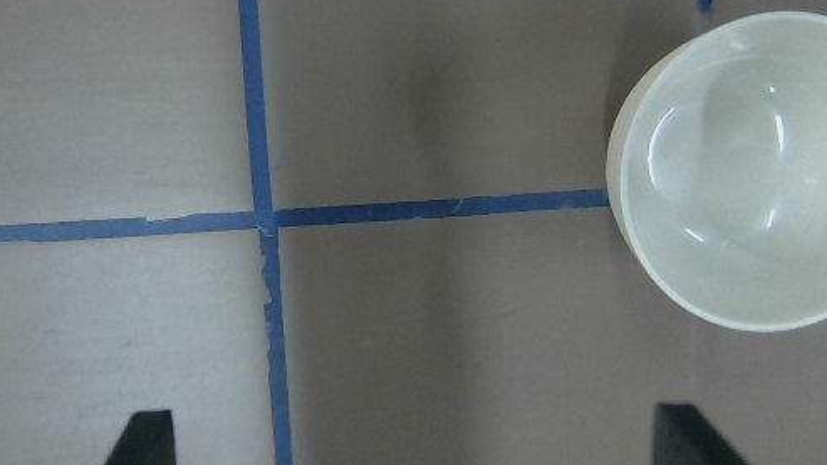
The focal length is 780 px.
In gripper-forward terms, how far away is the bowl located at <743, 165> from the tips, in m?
I'd say 0.270 m.

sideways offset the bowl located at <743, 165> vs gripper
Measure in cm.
From here, 20.2 cm to the right.

